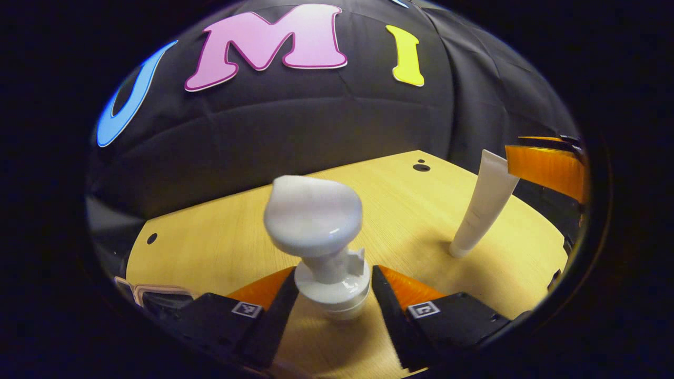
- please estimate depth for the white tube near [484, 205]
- 14.0 cm
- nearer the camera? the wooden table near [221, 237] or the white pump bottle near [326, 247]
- the white pump bottle
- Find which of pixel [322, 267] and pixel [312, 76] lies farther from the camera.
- pixel [312, 76]
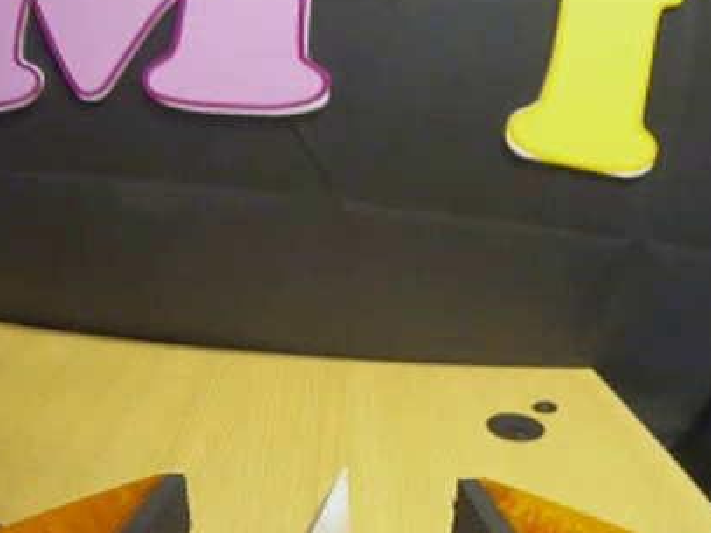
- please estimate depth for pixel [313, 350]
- 58.9 cm
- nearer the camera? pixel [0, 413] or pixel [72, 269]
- pixel [0, 413]
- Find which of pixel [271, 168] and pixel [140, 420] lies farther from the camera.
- pixel [271, 168]
